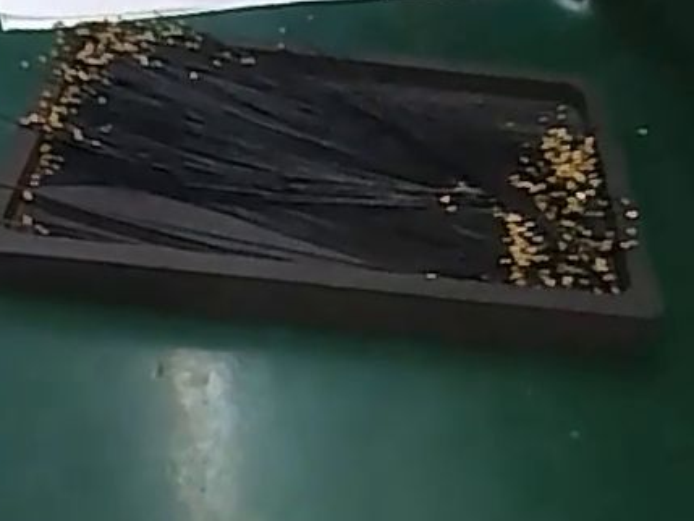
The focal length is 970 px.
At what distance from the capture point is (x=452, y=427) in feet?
1.053

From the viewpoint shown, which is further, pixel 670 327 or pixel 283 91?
pixel 283 91

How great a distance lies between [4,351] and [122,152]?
96mm

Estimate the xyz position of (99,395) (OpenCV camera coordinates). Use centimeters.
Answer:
(-8.2, 4.5, 32.4)

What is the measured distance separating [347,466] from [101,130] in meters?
0.178

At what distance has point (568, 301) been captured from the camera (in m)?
0.342

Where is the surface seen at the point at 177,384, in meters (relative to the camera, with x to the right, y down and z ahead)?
(-0.057, 0.042, 0.330)

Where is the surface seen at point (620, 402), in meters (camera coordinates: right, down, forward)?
(0.094, 0.048, 0.340)

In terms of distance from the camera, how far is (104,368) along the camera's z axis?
335mm

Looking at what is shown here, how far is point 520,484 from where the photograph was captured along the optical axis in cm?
31.4

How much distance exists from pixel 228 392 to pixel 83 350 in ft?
0.184

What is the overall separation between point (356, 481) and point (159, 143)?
0.167 m

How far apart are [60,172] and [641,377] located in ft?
0.764

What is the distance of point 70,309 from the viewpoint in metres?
0.350

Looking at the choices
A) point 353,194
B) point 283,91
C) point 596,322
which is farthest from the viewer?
point 283,91

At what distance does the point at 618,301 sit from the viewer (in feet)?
1.114

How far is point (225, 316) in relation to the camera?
13.61 inches

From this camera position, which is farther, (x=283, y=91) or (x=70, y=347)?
(x=283, y=91)

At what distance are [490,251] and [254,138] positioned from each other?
0.110 m

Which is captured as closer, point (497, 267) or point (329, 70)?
point (497, 267)

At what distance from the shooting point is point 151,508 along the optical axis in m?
0.297

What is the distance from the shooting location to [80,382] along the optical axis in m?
0.329

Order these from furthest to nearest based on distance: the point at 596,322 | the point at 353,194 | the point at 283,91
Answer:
the point at 283,91, the point at 353,194, the point at 596,322
